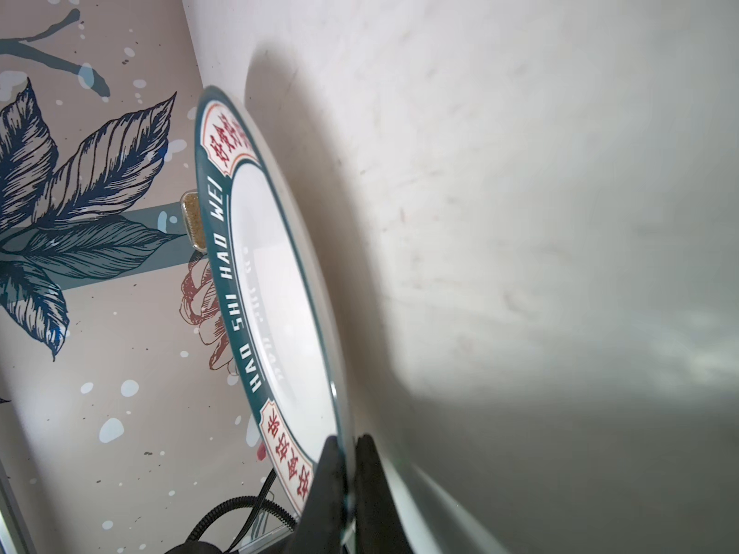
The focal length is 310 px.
Operator: Would you say the spot at (292, 483) or the spot at (47, 234) is farther from the camera? Return JSON.
Robot: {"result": "spot at (47, 234)"}
Operator: camera to the spot at (94, 453) distance pls
[millimetres] Roughly is fine. Return JSON.
Robot: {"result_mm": 424}
Operator: Tell me the distance between the camera and the spot at (76, 530). [millimetres] Roughly is fine. Return JSON.
Robot: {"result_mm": 422}
Operator: How far does the spot at (76, 530) sit from the spot at (47, 234)? [millimetres] Roughly is fine. Return JSON.
Robot: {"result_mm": 395}
Operator: Give me the depth of the spot at (358, 137). [millimetres] Roughly is fine. Return JSON.
Robot: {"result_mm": 64}
Operator: Compute the norm of the vector from the spot at (94, 453) to the spot at (358, 137). [millimetres] Roughly is fine. Return JSON.
Robot: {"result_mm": 597}
